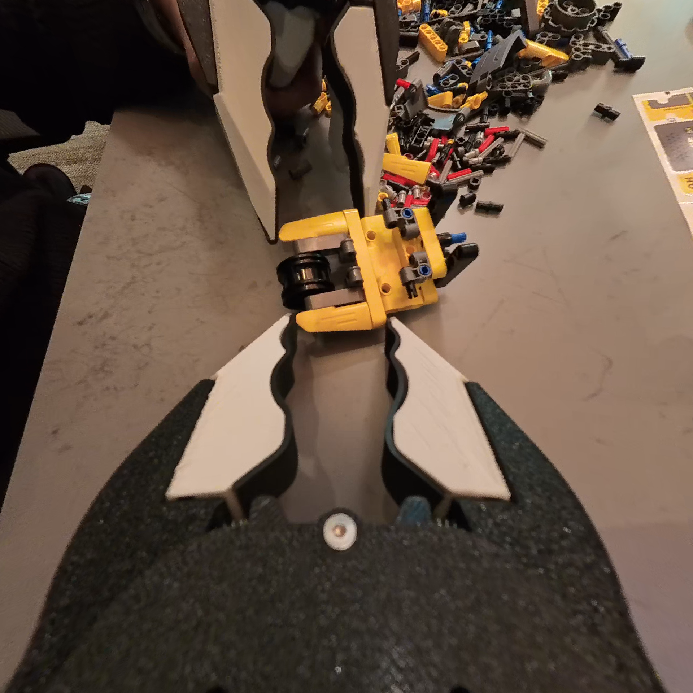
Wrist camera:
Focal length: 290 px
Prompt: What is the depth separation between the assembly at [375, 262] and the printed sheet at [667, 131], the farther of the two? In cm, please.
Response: 3.5 centimetres.

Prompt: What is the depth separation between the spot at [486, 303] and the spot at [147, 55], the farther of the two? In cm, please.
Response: 6.7 centimetres.

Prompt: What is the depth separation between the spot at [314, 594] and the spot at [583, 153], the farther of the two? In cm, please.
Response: 15.2 centimetres.

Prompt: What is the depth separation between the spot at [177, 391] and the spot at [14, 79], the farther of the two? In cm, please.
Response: 6.5 centimetres.

